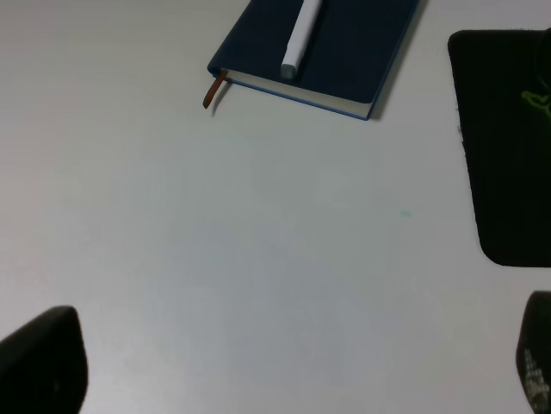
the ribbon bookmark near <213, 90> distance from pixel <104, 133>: 10.2 cm
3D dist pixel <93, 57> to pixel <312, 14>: 21.6 cm
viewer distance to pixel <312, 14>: 47.8 cm
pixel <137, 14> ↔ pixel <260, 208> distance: 27.4 cm
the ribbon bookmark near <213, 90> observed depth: 46.2 cm
